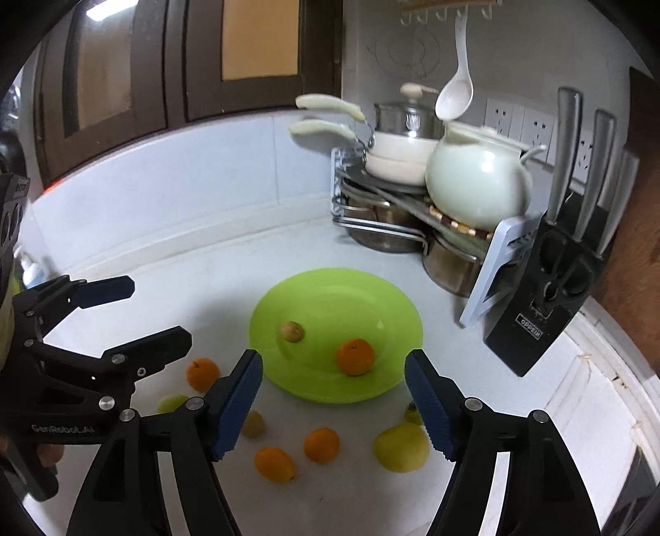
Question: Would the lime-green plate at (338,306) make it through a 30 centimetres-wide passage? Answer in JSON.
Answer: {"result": true}

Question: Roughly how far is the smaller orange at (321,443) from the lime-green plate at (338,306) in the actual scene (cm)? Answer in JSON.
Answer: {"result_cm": 20.0}

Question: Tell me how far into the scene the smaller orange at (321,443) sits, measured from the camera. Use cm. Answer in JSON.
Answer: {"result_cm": 19.3}

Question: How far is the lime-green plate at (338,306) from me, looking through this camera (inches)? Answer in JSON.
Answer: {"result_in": 14.2}

